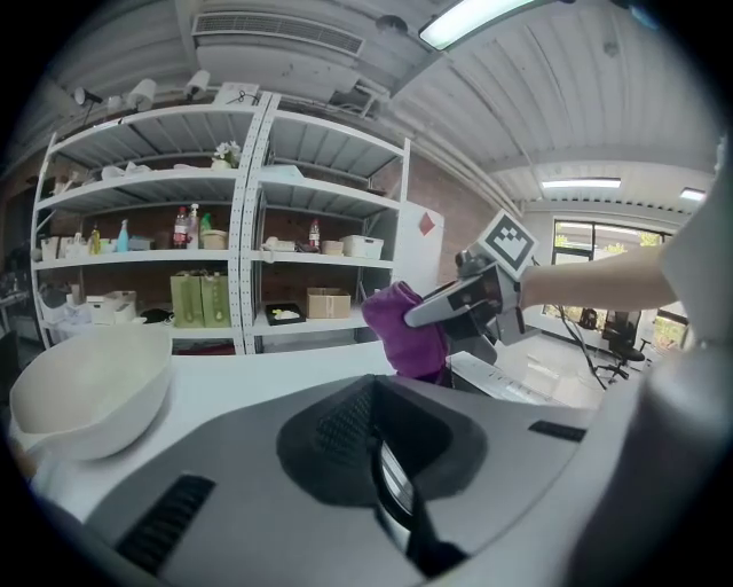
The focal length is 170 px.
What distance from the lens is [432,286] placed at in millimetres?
1567

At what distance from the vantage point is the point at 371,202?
1.07 meters

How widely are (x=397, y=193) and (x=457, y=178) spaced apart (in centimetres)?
199.4

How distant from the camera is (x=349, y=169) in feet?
4.65

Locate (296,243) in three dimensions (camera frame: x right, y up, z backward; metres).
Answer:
(-0.464, 0.311, -1.018)

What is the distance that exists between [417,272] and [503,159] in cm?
261.3

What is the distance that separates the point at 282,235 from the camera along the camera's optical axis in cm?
139.4

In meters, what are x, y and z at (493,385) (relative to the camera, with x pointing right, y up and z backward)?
(0.170, -0.129, -0.194)

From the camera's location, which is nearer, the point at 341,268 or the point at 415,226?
the point at 415,226

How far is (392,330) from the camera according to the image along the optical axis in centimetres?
22.1

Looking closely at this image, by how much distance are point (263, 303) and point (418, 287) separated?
134.1 cm

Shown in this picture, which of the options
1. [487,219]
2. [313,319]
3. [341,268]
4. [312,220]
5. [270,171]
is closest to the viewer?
[270,171]

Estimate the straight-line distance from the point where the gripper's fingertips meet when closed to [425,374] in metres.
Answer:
0.14

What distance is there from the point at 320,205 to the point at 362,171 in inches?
22.64

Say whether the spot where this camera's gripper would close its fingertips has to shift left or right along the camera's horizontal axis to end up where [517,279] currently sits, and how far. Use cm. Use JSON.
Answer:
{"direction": "right", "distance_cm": 15.5}

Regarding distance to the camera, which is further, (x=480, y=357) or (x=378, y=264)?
(x=378, y=264)

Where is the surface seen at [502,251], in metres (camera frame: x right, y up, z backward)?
(0.149, 0.047, -0.165)

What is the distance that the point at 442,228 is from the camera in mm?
1485

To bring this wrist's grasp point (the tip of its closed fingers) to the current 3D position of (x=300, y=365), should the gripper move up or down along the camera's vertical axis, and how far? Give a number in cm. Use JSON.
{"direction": "down", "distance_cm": 10.6}

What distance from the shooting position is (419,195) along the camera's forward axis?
2.07 meters

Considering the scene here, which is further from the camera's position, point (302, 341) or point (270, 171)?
point (302, 341)

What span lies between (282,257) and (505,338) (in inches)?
38.49

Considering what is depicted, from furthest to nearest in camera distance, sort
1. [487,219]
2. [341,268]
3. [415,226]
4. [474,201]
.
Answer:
[487,219] → [474,201] → [341,268] → [415,226]

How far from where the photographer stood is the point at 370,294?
1594 millimetres

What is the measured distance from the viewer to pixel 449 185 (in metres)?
2.30

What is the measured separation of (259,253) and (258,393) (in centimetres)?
78.9

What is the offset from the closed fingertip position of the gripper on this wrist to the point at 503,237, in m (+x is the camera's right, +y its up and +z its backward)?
(0.146, 0.117, -0.056)
